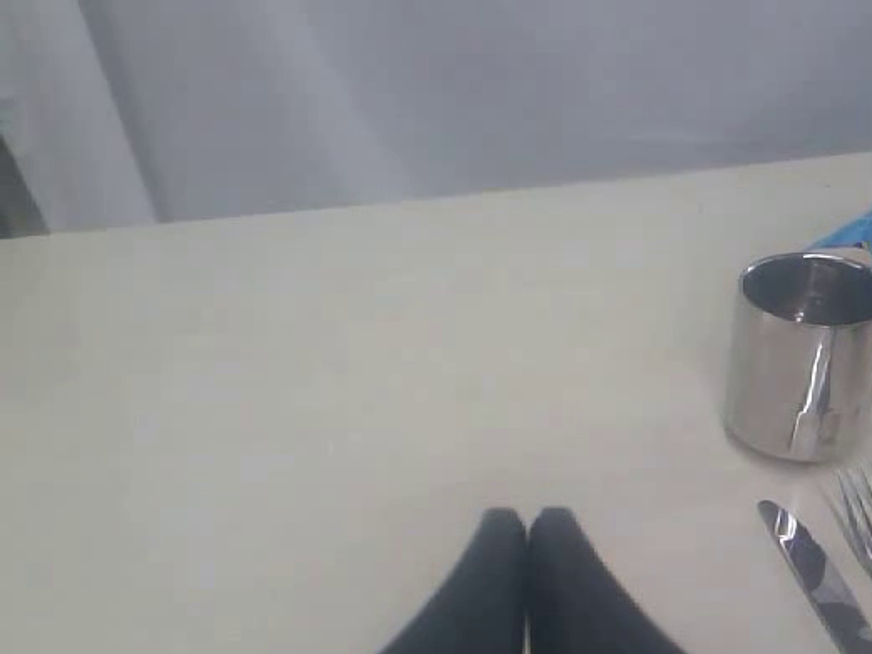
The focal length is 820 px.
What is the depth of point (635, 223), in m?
0.614
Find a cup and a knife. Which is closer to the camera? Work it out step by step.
Cup: at (842, 310), depth: about 38.9 cm
Knife: at (820, 577), depth: about 33.1 cm
Depths: 33.1 < 38.9
Closer to the camera: knife
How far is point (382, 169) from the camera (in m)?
0.907
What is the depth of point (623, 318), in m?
0.502
